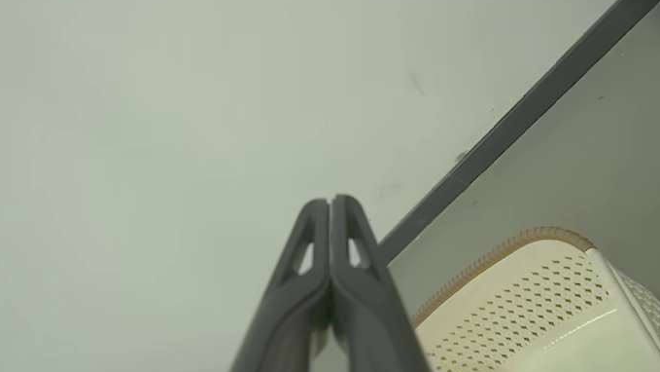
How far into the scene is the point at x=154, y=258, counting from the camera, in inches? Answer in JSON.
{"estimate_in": 32.4}
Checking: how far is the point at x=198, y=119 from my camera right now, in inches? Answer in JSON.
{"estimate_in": 24.6}
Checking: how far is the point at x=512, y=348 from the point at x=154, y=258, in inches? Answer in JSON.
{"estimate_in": 23.0}
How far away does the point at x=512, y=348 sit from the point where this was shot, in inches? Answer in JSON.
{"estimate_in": 21.6}
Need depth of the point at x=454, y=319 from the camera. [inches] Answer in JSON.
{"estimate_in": 20.4}
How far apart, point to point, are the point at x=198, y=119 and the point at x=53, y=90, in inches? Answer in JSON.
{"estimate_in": 7.0}
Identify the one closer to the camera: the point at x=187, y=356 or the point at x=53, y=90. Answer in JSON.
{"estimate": "point at x=53, y=90"}
